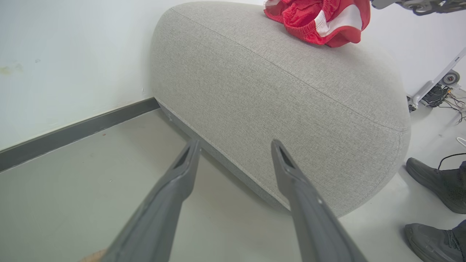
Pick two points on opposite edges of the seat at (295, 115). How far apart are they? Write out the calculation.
True span ≈ 51.4 cm
Edge pixels: (150, 66), (406, 153)
Span in the image = √((406 − 150)² + (153 − 66)²) = 270 px
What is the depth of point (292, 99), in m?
0.266
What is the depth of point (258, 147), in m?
0.324
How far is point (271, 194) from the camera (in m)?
0.353
